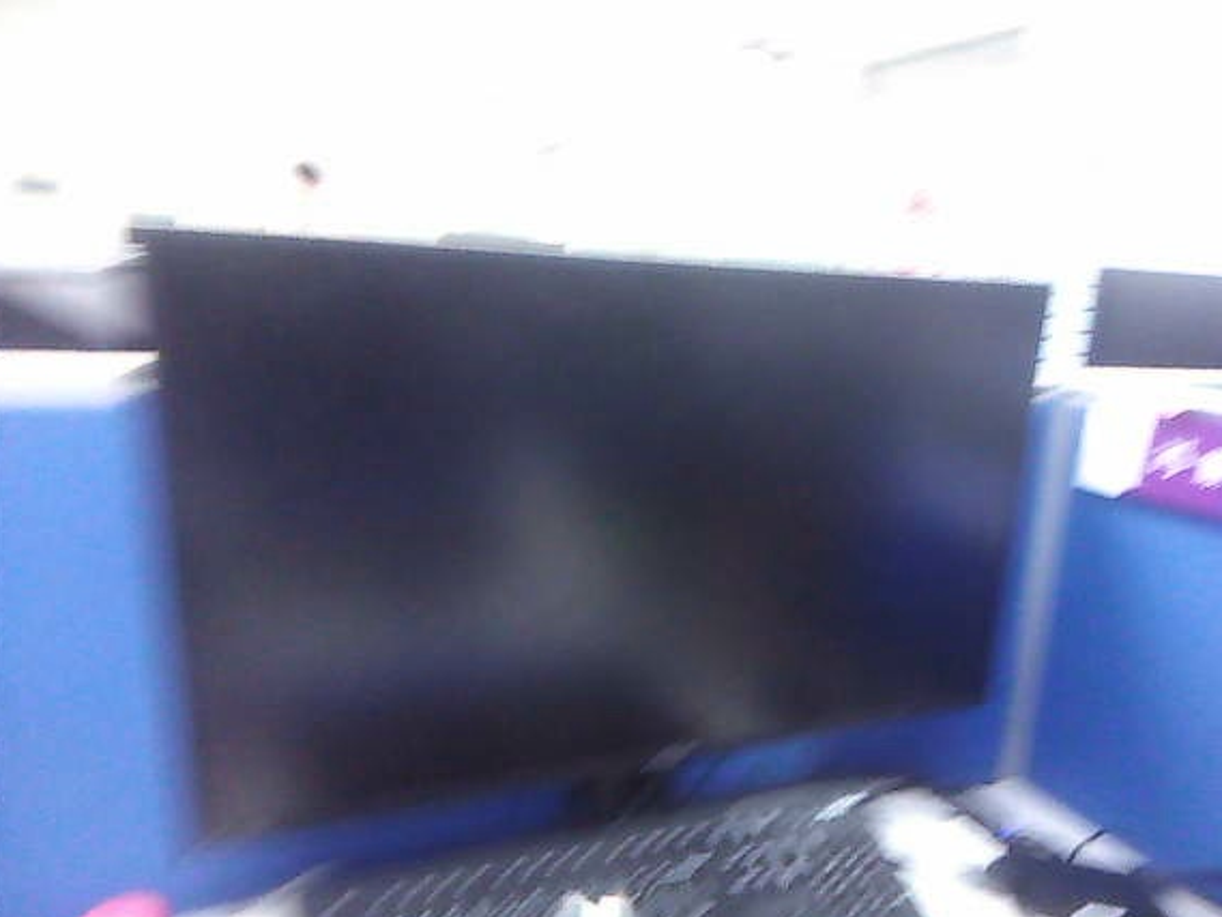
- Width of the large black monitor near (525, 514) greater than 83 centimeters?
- No.
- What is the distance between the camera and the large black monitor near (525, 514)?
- 59.9 centimeters.
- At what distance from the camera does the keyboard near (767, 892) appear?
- 71.8 centimeters.
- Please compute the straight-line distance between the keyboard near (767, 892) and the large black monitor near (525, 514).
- 34.1 centimeters.
